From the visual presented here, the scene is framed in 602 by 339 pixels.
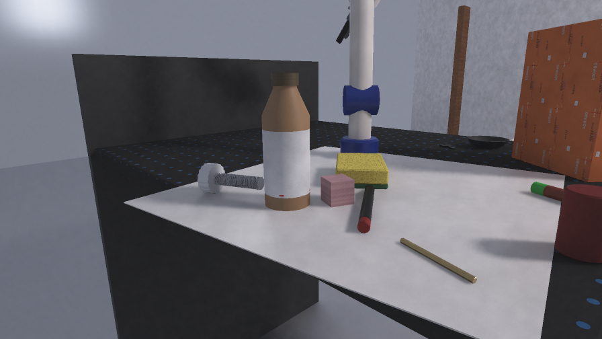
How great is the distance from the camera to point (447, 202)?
0.417 metres

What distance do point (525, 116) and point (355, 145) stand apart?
11.36 inches

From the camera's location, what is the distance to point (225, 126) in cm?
100.0

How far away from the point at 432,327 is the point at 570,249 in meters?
0.141

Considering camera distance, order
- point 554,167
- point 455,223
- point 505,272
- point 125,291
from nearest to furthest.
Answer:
point 505,272 < point 455,223 < point 554,167 < point 125,291

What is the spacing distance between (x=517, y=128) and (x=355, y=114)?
28.5 cm

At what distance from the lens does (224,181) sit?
44.5 cm

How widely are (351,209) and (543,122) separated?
38.7 cm

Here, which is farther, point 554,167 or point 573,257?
point 554,167

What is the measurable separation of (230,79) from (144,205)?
639 mm

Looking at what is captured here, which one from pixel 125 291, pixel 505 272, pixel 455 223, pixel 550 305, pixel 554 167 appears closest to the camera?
pixel 550 305

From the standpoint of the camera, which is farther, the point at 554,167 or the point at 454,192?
the point at 554,167

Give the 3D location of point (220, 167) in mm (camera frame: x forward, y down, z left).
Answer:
(461, -2, 105)

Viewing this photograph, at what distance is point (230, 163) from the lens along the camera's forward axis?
62.9 cm

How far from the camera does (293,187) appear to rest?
1.276ft

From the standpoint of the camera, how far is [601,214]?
0.266 metres

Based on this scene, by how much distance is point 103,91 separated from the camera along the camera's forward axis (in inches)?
30.50

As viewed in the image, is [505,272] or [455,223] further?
[455,223]

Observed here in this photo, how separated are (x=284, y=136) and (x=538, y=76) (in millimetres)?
459

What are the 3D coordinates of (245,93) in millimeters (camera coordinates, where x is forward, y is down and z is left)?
(1027, -218, 160)

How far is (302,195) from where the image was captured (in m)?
0.396

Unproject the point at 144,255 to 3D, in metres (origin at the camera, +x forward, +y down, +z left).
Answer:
(0.901, 0.216, 0.396)

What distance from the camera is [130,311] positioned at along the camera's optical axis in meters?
0.902
